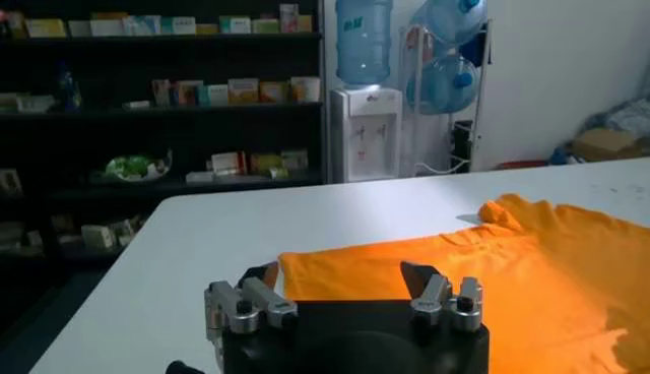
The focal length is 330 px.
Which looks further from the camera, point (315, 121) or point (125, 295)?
point (315, 121)

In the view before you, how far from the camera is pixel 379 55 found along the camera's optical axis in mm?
1575

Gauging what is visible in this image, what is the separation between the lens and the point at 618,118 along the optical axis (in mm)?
2137

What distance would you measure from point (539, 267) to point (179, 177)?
173.0 centimetres

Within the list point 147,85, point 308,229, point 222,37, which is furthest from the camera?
point 147,85

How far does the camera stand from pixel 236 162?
1.84 m

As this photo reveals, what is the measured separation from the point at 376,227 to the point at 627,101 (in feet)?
8.59

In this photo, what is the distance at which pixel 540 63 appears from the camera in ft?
6.61

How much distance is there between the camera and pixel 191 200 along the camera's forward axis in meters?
0.65

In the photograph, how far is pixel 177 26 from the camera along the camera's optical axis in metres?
1.51

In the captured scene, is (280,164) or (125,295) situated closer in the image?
(125,295)

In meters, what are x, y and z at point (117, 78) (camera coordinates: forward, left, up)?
(1.701, 1.085, 0.572)

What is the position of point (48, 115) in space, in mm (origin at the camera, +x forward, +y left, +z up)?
(1491, 1264, 337)

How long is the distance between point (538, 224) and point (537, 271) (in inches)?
5.27

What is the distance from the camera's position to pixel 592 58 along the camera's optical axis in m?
2.05

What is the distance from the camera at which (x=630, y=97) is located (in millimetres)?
2194

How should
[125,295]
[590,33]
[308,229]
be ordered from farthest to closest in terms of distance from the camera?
[590,33]
[308,229]
[125,295]

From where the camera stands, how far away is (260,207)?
611 millimetres

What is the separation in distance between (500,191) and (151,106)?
5.490 ft

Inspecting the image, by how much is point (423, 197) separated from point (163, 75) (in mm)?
1630

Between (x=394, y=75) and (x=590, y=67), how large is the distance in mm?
1328

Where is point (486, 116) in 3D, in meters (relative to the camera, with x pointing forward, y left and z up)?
(2.098, -1.004, 0.465)
